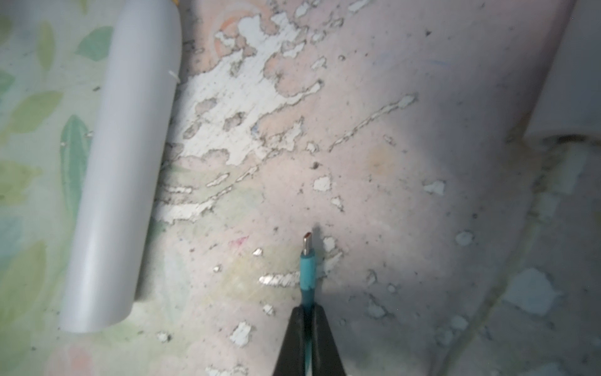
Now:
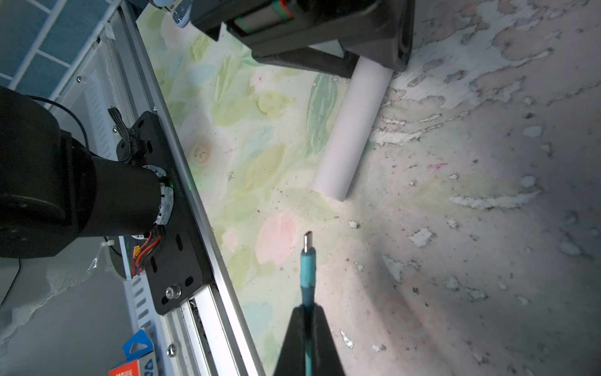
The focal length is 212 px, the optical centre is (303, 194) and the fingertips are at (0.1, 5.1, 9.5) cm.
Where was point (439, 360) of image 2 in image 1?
out of view
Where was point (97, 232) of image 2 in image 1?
out of view
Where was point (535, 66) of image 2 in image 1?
[310, 103]
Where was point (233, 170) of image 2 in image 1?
out of view
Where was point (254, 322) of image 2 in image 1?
out of view
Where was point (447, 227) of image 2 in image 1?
[264, 315]
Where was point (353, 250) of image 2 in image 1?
[170, 370]
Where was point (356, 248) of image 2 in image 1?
[173, 366]
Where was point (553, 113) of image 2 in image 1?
[336, 160]
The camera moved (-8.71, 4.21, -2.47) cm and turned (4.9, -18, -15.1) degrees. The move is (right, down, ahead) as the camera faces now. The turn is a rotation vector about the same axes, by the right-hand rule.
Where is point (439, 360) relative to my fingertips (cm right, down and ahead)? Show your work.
Same point in image 1: out of view, so can't triangulate
Estimated depth ≈ 11.8 cm
Right of the camera ≈ 7.6 cm
Down from the camera ≈ 8.6 cm
From the fingertips = (right, down, depth) - fingertips = (7.6, 8.6, 11.8) - (0.1, 5.1, 9.5) = (7.5, 3.5, 2.3) cm
Would closing now pinch that exact spot? no
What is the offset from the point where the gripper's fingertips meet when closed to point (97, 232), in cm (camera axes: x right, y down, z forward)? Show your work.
Same point in image 1: out of view, so can't triangulate
Estimated depth ≈ 17.0 cm
Right of the camera ≈ -16.7 cm
Down from the camera ≈ 2.8 cm
From the fingertips = (right, down, depth) - fingertips = (-16.7, 2.8, 17.0) - (0.1, 5.1, 9.5) = (-16.8, -2.3, 7.5) cm
Would closing now pinch that exact spot? no
